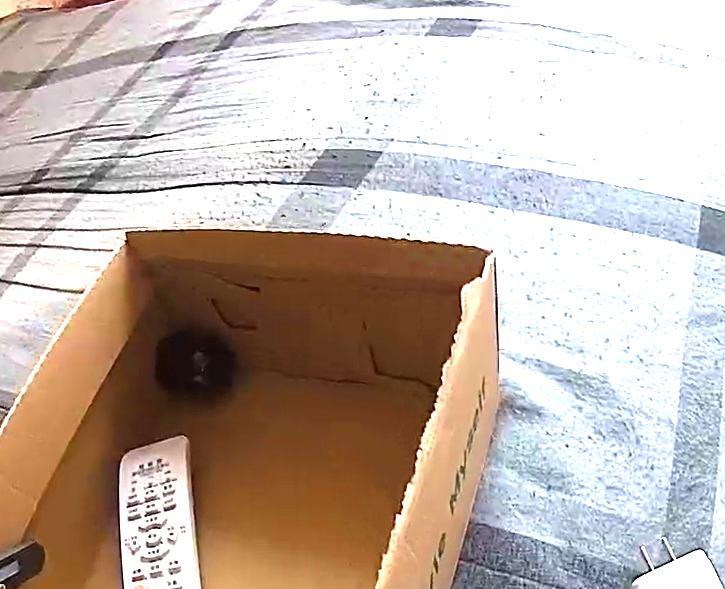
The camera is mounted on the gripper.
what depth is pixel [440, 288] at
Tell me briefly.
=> The distance between the lens and pixel [440, 288] is 28.0 centimetres.
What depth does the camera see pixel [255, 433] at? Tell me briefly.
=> The camera depth at pixel [255, 433] is 35.1 centimetres.
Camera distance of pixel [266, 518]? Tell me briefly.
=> The z-distance from the camera to pixel [266, 518] is 31.1 centimetres.
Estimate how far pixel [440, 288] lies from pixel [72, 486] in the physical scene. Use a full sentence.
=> The real-world distance between pixel [72, 486] and pixel [440, 288] is approximately 22.9 centimetres.
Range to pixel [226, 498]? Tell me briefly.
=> The range from the camera to pixel [226, 498] is 32.4 centimetres.
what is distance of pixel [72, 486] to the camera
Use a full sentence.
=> From where the picture was taken, pixel [72, 486] is about 30.1 centimetres away.
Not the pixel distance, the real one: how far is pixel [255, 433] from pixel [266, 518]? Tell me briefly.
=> Pixel [255, 433] and pixel [266, 518] sit about 5.7 centimetres from each other.
